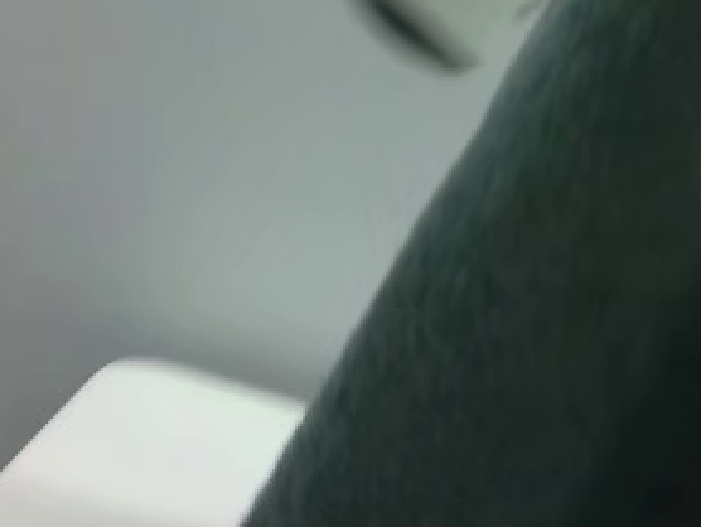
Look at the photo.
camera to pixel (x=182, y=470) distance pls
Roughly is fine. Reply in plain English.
Around 58 centimetres.

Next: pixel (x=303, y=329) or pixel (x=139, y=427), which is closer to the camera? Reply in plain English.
The nearer one is pixel (x=139, y=427).

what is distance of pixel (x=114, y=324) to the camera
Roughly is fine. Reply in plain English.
It's about 71 centimetres away.

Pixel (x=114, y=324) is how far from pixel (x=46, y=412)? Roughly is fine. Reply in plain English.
It's about 5 centimetres.

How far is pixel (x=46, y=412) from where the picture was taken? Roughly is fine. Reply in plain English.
72 centimetres or so.

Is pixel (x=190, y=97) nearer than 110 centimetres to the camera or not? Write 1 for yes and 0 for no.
1

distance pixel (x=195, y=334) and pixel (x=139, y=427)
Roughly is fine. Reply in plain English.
It's about 11 centimetres.

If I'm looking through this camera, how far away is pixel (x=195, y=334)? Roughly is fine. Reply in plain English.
Its depth is about 71 centimetres.

